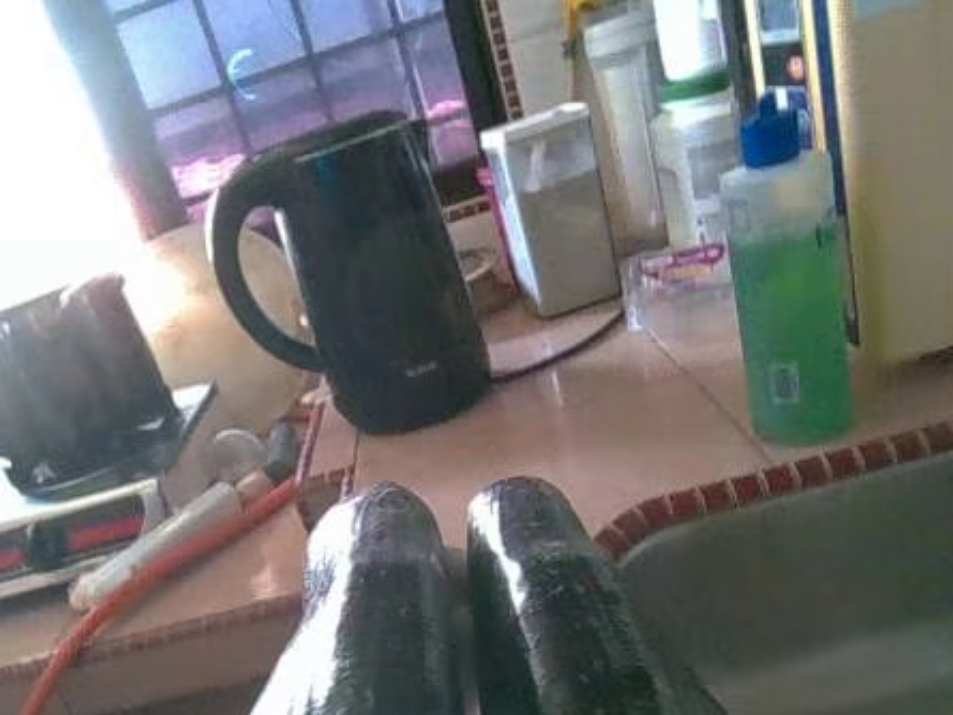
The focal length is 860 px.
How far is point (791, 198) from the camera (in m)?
0.468
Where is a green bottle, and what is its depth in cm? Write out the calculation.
Position in the image: (780, 195)
Edge pixels: (764, 100), (811, 441)
Size in pixels = √((811 - 764)² + (441 - 100)²) = 344 px
Actual size ≈ 20.1 cm
Distance = focal length · actual size / size in pixels = 860 · 20.1 / 344 = 50.2 cm
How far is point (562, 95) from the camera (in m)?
1.031
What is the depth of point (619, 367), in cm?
72.8
